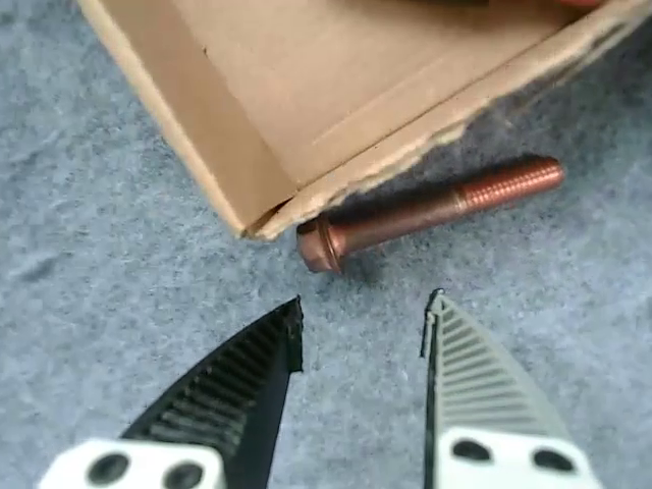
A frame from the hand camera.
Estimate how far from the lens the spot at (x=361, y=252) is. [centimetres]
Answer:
14.1 cm from the camera.
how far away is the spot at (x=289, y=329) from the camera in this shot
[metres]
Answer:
The spot at (x=289, y=329) sits about 0.118 m away.
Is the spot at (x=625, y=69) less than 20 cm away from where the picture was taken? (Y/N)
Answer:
Y
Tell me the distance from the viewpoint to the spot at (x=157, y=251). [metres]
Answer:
I'd estimate 0.148 m.
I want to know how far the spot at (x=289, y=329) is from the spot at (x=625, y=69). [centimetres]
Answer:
About 11.3 cm.
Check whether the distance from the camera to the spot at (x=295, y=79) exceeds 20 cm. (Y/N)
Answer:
N
